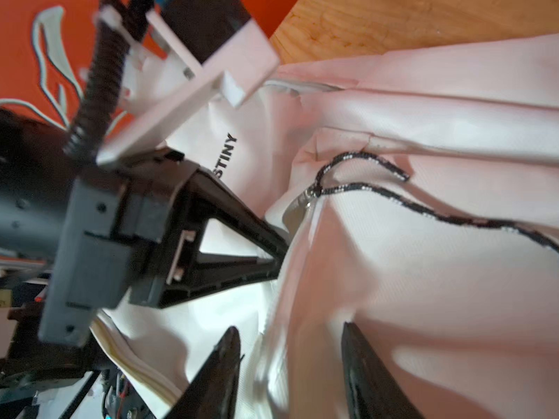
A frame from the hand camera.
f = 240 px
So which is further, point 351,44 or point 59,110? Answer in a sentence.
I'd go with point 59,110.
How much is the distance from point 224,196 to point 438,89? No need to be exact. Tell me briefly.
Roughly 5 inches.
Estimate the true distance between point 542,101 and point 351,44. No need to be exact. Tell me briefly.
Close to 9 inches.
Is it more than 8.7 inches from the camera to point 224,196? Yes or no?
No.
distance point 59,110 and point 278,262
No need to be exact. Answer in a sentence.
My estimate is 20 inches.
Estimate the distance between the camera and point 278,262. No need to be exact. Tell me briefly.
Somewhere near 6 inches.
